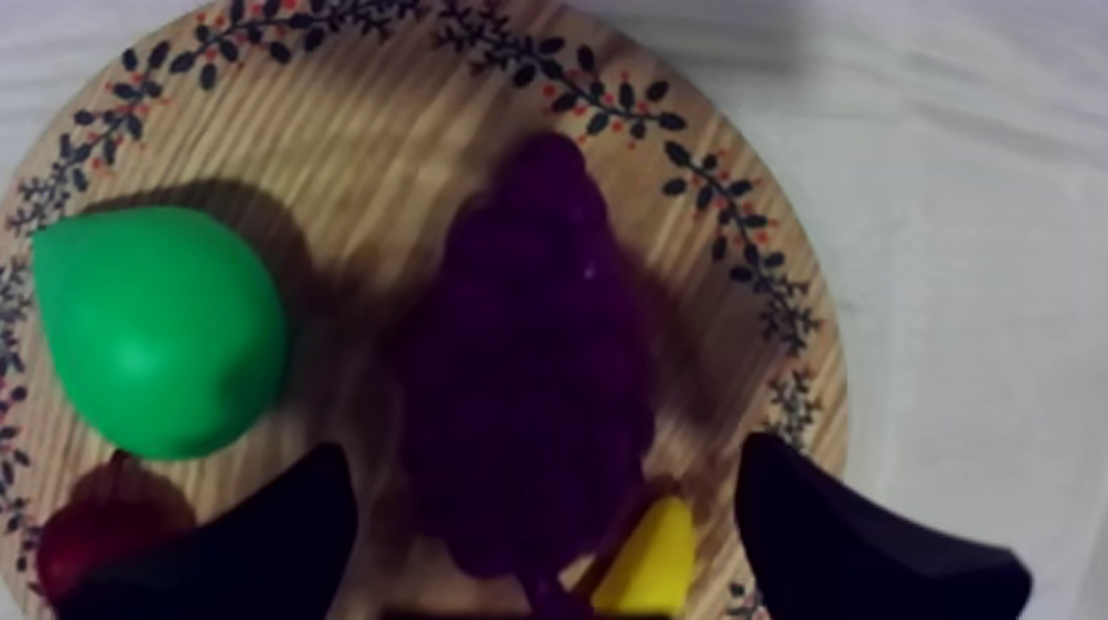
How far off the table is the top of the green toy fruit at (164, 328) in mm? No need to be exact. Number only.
53
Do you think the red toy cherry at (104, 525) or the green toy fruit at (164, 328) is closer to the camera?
green toy fruit
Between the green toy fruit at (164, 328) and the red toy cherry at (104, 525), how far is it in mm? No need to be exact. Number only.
77
